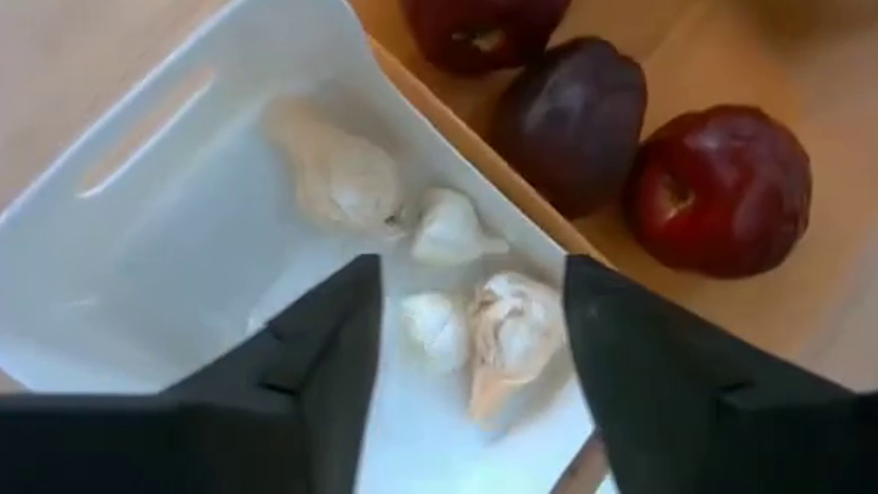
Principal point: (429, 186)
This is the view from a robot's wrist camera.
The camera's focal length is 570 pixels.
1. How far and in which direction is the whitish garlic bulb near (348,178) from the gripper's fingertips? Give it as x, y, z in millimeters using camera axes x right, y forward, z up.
-40, 102, 22
